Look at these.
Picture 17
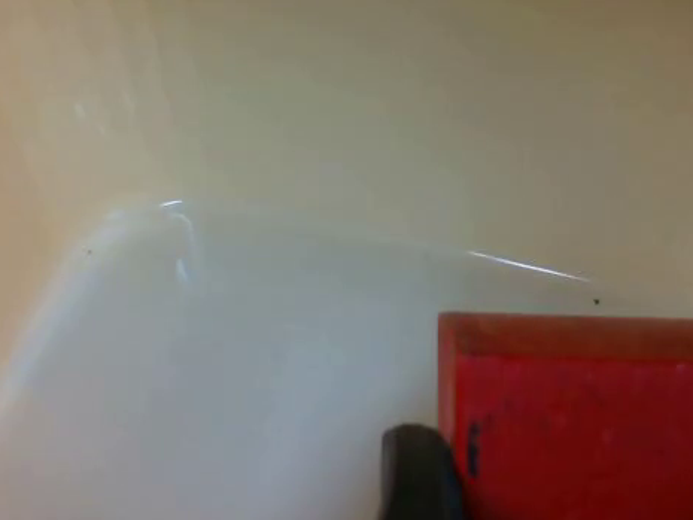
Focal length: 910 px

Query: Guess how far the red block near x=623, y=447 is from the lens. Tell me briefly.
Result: About 10 cm from the camera.
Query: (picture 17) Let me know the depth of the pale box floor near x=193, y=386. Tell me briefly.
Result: Depth: 30 cm.
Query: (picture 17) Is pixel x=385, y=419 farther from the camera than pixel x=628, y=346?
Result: yes
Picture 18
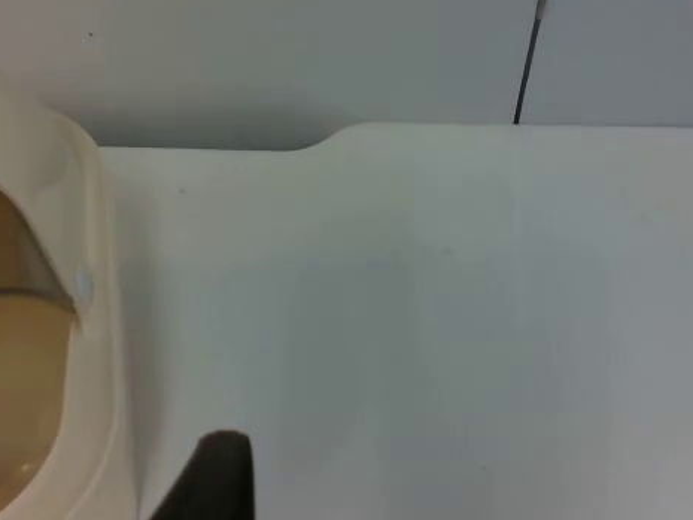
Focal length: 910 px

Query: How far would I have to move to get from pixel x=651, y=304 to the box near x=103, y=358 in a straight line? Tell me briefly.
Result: Best guess: 34 cm.
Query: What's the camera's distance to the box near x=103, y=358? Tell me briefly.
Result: Somewhere near 40 cm.
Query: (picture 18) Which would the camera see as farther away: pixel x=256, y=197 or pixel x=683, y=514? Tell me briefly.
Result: Pixel x=256, y=197 is the farther one.
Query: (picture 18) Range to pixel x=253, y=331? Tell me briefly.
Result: It's about 57 cm away.
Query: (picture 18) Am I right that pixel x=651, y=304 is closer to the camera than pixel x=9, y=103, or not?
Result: no
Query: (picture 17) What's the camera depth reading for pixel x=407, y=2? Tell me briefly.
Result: 25 cm.
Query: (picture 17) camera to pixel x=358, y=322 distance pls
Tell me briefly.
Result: Close to 32 cm.
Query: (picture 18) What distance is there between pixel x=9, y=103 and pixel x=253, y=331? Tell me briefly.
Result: I get 23 cm.
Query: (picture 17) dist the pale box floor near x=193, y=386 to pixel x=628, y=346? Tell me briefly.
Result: It's about 21 cm.
